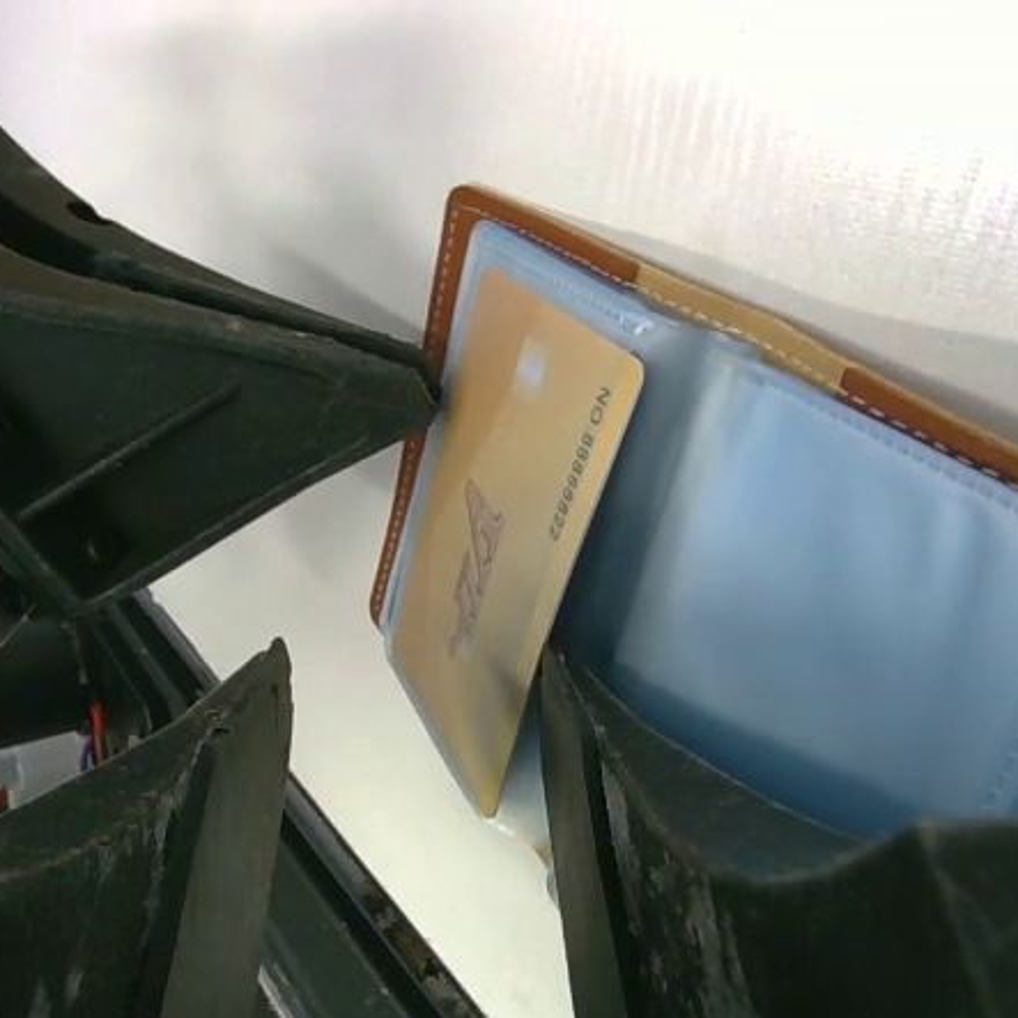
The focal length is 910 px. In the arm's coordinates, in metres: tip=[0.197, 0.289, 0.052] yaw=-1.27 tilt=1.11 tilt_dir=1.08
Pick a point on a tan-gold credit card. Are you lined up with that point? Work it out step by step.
Tan-gold credit card: pixel (502, 518)
Where the gripper would land if lowered straight down: (477, 661)
Offset right in the image ~ 0.005 m
Offset up in the image ~ 0.024 m
Image right, in the arm's axes = (cos(yaw), sin(yaw)) = (cos(-1.27), sin(-1.27)) = (0.296, -0.955)
Image up, in the arm's axes = (-sin(yaw), cos(yaw)) = (0.955, 0.296)
Move = offset right * image right + offset up * image up = 0.005 * (0.296, -0.955) + 0.024 * (0.955, 0.296) = (0.024, 0.002) m
Goal = tip + move = (0.197, 0.289) + (0.024, 0.002) = (0.221, 0.291) m
Distance to move = sqrt(0.024**2 + 0.002**2) = 0.024 m
Lined up (within 0.02 m)? 0.024 >= 0.02, so no
